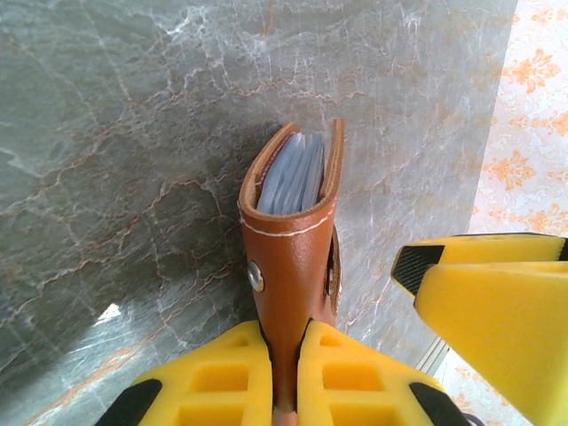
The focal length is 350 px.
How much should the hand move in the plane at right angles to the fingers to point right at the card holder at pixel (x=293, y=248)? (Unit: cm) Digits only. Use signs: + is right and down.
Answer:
(0.2, -3.7)
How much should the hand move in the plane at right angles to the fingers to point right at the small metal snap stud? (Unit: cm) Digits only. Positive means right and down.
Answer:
(-0.6, -2.9)
